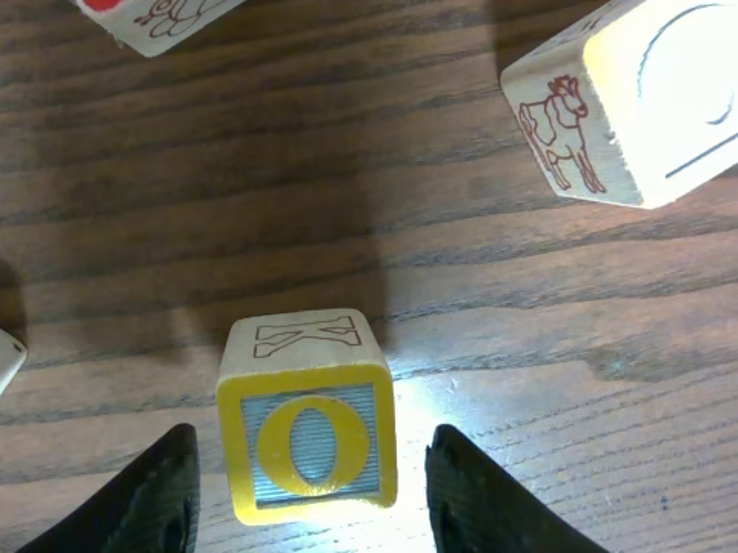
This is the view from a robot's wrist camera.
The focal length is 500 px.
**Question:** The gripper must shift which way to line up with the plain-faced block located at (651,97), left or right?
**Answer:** Hmm, right.

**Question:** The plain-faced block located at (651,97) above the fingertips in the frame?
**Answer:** Yes.

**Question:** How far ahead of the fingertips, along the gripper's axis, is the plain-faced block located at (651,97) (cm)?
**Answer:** The plain-faced block located at (651,97): 1 cm.

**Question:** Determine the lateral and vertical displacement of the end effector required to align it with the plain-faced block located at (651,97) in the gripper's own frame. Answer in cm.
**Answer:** The in-plane displacement from the gripper axis to the plain-faced block located at (651,97) amounts to 5 cm to the right and 6 cm up.

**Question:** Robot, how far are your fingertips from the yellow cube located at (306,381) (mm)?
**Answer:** The yellow cube located at (306,381) is 20 mm away.

